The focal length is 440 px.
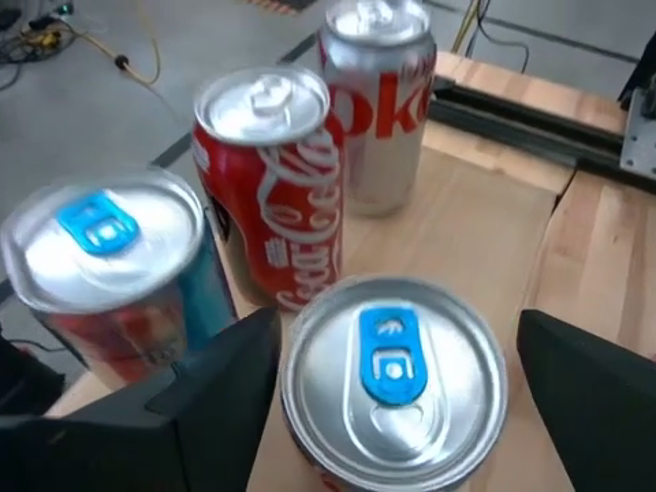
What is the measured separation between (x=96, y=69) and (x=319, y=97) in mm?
2556

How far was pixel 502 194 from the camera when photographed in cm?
32.0

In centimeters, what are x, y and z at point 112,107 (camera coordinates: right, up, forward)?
(-98.1, 63.5, 209.7)

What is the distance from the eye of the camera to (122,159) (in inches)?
73.48

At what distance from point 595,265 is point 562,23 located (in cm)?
273.3

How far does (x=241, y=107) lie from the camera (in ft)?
0.596

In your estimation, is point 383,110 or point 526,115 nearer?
point 383,110

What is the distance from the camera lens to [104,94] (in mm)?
2161

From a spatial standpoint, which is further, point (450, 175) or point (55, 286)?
point (450, 175)

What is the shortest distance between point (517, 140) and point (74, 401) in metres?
0.559

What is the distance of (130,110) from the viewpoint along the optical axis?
2.089 meters

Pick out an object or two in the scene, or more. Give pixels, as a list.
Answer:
- blue-tabbed can (390, 376)

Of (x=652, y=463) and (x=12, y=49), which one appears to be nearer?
(x=652, y=463)

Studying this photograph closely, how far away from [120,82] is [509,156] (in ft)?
7.160

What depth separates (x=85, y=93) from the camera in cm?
216.9

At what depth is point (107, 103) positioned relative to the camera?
6.957ft

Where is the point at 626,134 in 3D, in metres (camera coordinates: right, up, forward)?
(0.394, 0.147, 0.553)

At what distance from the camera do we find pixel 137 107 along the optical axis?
2096mm
